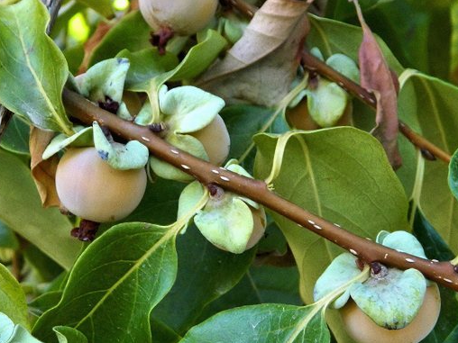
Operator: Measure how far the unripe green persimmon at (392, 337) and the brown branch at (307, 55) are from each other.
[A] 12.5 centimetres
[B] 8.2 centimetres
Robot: B
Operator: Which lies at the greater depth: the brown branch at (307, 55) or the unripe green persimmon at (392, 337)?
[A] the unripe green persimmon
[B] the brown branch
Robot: B
